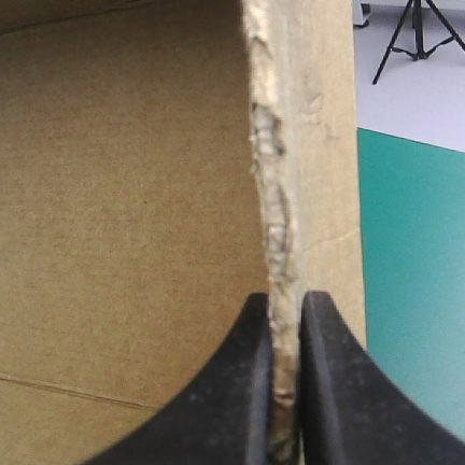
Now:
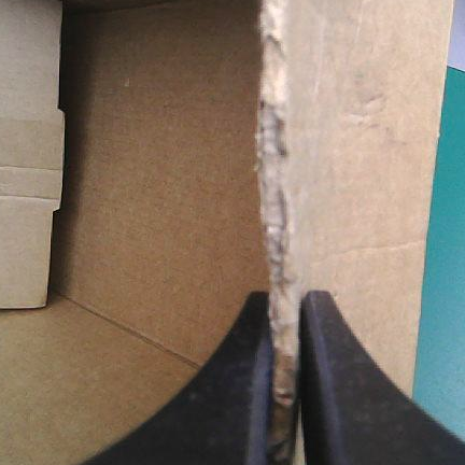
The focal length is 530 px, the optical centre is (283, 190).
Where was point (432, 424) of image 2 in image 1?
on the gripper
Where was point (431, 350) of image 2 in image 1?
hidden
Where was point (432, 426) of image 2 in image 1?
on the gripper
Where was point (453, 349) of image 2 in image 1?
hidden
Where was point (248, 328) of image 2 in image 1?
on the gripper
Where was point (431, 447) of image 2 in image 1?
on the gripper
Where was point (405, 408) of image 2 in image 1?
on the gripper
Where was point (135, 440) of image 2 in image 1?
on the gripper
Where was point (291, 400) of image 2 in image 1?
on the gripper
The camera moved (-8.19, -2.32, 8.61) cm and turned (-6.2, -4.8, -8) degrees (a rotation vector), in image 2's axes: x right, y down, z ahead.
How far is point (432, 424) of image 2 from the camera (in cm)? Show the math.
Same point in image 1: it moves with the camera, so can't triangulate
Depth by eye ~ 7.1 cm
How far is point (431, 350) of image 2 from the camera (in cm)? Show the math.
Same point in image 1: hidden, so can't triangulate
Depth by eye ~ 45.9 cm
